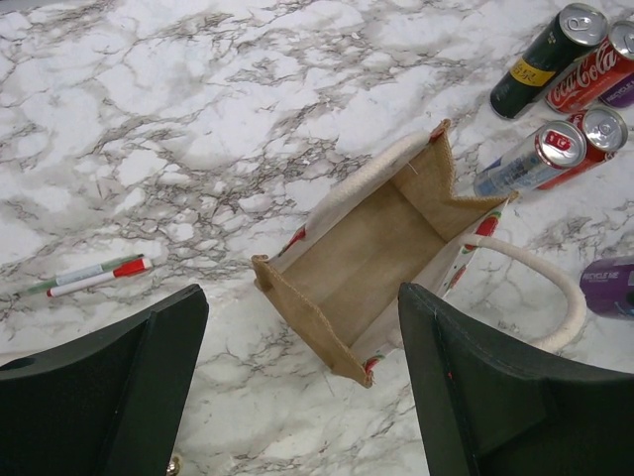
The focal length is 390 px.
Measured from the camera, the pen at (95, 280) is 42.7 centimetres away.
The distance from the camera to point (444, 35) is 56.1 centimetres.
Of point (99, 239) and point (368, 143), the one in front from the camera's view is point (99, 239).
distance from point (99, 239) to the pen at (95, 280) is roughly 4.8 centimetres
The camera is separated from point (184, 58) by 50.3 centimetres.
From the viewpoint of this photo, point (356, 416) is 43.6 centimetres away.
The real-world distance between point (184, 58) and point (368, 143) is approximately 26.4 centimetres.
